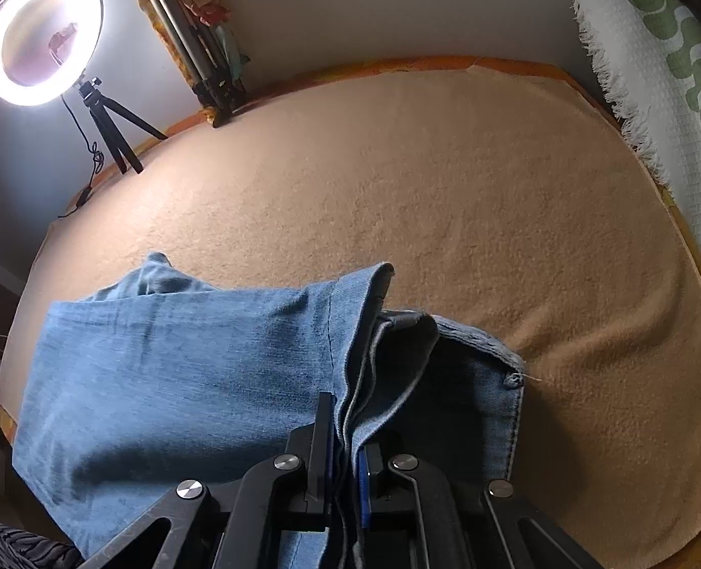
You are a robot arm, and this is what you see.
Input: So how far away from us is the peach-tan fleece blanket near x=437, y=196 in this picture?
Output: 226 millimeters
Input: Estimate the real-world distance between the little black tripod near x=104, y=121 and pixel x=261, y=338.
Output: 494 millimeters
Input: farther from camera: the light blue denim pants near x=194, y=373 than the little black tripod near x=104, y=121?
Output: No
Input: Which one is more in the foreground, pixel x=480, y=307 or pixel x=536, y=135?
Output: Pixel x=480, y=307
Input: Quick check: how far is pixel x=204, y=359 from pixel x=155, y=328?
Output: 56 millimeters
